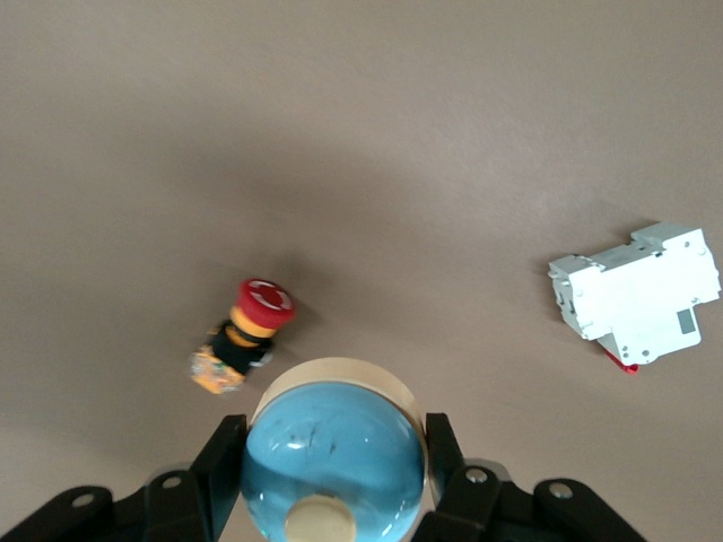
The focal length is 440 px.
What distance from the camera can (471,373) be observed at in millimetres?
296

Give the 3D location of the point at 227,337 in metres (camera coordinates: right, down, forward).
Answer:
(-0.088, 0.041, 0.281)

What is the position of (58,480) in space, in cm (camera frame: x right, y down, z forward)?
(-24.4, 16.6, 34.5)

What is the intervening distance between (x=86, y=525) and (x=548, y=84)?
0.929ft

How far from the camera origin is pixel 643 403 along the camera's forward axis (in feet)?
0.95

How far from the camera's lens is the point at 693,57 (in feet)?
0.80

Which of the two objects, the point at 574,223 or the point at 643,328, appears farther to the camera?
the point at 574,223

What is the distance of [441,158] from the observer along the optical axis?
0.875ft

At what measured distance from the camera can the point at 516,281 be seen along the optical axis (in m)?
0.28

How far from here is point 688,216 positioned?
10.29 inches

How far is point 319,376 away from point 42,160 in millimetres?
271

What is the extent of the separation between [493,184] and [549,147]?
39 millimetres

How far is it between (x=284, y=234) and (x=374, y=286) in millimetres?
68

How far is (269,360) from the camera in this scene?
30.8 centimetres

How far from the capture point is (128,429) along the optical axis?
329 millimetres

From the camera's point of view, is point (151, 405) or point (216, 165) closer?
point (216, 165)

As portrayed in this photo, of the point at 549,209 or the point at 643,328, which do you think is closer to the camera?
the point at 643,328
